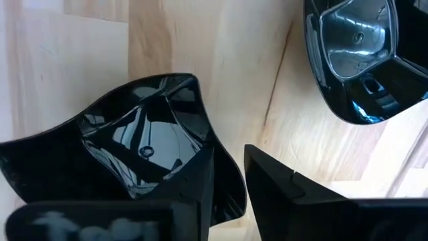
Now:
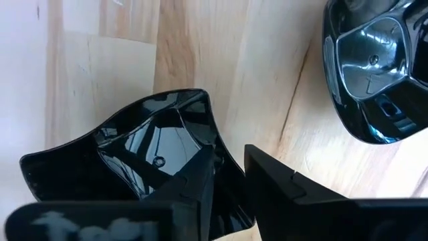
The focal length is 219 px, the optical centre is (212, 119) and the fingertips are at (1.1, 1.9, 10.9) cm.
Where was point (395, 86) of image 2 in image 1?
[380, 65]
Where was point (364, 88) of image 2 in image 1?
[349, 68]
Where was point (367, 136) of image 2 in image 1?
[352, 116]
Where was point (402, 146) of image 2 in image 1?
[388, 125]
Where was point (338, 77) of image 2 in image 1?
[322, 57]
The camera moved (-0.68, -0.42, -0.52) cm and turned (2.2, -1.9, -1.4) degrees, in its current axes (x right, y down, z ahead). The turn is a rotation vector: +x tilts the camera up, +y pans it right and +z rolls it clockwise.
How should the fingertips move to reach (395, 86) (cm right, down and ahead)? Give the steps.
In image 1: (380, 65)
Lens distortion: small
With the camera's turn undone = (380, 65) rotated by (-2.2, 1.9, 1.4) degrees = (392, 77)
Disparity in y = 77 − 86 = -9 px, too small to triangulate
Depth ≈ 11.8 cm
Right of the camera = (x − centre x) × depth / focal length = (395 − 212) × 11.8 / 219 = 9.9 cm
Down from the camera = (y − centre y) × depth / focal length = (86 − 119) × 11.8 / 219 = -1.8 cm
Offset = (right, down, depth) − fingertips = (9.9, -1.8, 11.8) − (1.1, 1.9, 10.9) = (8.8, -3.7, 0.9) cm
Would the fingertips close on that exact spot? no
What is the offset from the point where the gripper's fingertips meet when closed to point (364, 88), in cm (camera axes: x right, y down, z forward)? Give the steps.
In image 1: (349, 68)
Lens distortion: small
With the camera's turn undone = (349, 68) rotated by (-2.2, 1.9, 1.4) degrees = (359, 79)
Disparity in y = 79 − 88 = -9 px, too small to triangulate
Depth ≈ 11.3 cm
Right of the camera ≈ 8.0 cm
Down from the camera ≈ -1.6 cm
Offset = (right, down, depth) − fingertips = (8.0, -1.6, 11.3) − (1.1, 1.9, 10.9) = (6.9, -3.5, 0.4) cm
Would the fingertips close on that exact spot? no
